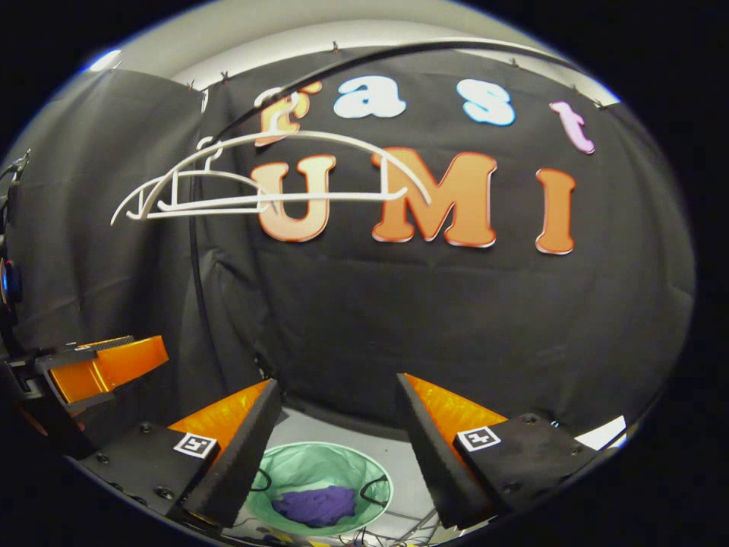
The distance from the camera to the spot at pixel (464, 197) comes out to 64 cm.
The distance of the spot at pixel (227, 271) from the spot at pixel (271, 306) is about 27 cm.
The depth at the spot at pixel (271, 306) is 88 cm.
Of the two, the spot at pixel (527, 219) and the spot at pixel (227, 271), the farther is the spot at pixel (227, 271).
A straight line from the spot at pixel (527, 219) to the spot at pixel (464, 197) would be 22 cm long.
